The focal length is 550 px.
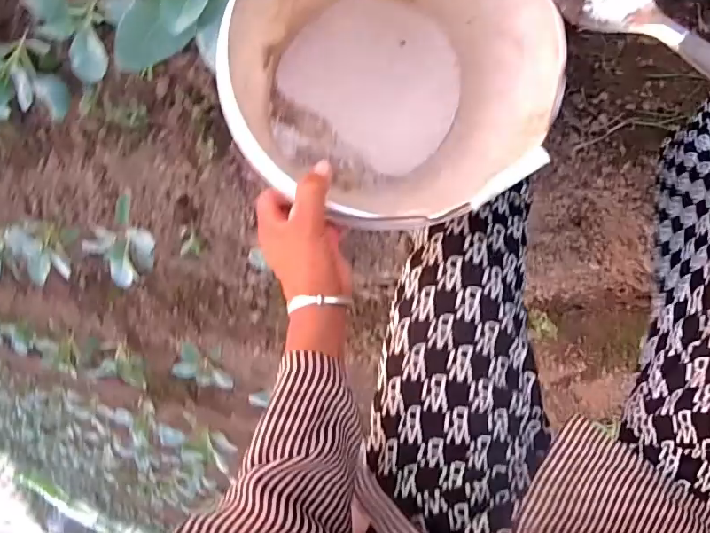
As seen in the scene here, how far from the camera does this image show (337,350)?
1.409 feet

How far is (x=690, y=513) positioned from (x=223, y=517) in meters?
0.370

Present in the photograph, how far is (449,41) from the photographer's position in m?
0.668

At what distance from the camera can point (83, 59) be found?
92.7 cm

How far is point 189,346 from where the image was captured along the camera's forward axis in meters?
1.818

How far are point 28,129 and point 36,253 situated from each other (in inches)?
13.62

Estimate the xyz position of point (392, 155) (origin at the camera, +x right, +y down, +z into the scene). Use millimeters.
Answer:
(51, -159, 775)

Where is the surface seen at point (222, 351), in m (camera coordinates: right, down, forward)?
(-0.446, 0.272, 1.751)

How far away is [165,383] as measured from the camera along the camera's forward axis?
2.129 metres

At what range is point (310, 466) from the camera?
38.2cm

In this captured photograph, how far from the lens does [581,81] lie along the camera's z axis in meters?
0.807

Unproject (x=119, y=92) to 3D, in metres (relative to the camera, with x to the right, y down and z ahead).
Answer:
(-0.565, -0.388, 1.132)

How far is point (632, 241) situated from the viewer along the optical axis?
2.995 ft

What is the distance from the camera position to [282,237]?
43.5cm
